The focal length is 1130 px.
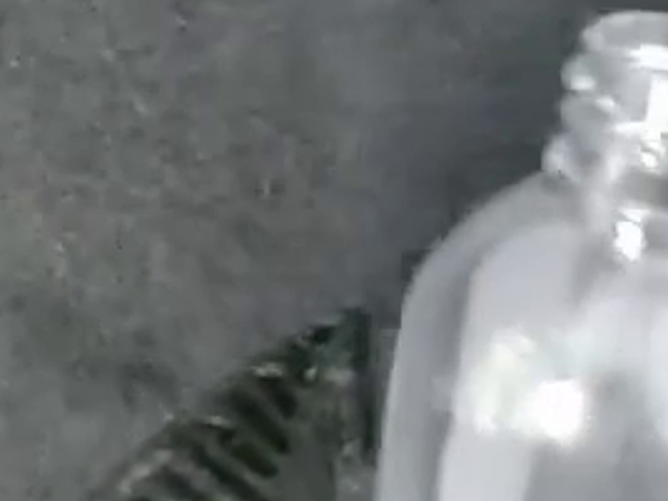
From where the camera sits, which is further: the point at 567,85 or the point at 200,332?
the point at 200,332

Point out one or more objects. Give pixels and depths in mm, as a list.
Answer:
- uncapped bottle [631,462]: 105 mm

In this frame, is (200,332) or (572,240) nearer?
(572,240)

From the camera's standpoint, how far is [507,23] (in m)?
0.103

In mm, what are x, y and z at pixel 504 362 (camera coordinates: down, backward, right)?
(11, -108, 16)

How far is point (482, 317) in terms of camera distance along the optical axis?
11.0 cm

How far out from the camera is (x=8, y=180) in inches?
4.81

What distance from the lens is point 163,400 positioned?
0.134 metres

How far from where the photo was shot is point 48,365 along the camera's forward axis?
0.134 meters

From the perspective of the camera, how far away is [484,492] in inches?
4.32

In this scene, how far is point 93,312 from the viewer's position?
129 mm

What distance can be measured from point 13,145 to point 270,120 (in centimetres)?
2.7

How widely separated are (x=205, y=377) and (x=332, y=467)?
0.081 feet

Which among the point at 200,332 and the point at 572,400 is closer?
the point at 572,400

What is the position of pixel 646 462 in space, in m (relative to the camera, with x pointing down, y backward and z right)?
(0.020, -0.104, 0.029)

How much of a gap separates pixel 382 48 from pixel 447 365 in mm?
32

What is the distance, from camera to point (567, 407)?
0.348ft
